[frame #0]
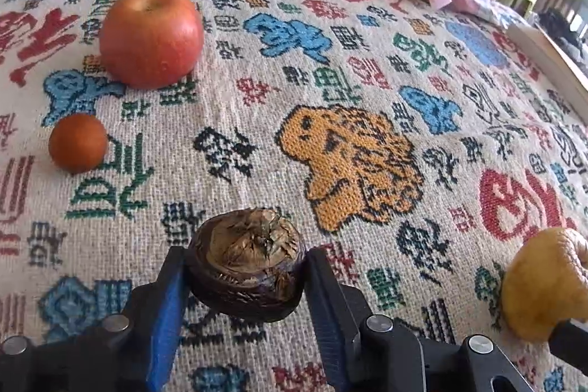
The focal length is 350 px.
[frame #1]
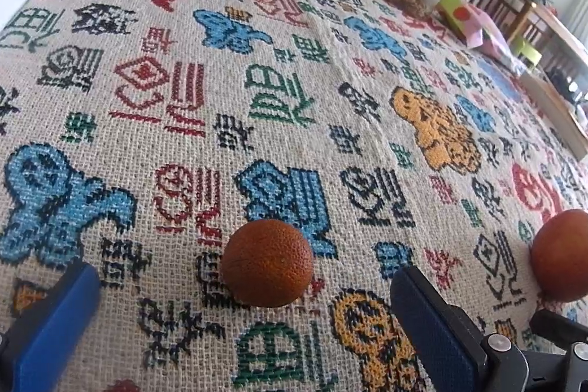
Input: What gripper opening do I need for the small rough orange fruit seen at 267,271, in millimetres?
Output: 32 millimeters.
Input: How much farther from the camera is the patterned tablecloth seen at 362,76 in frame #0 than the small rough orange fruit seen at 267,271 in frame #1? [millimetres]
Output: 148 millimeters.
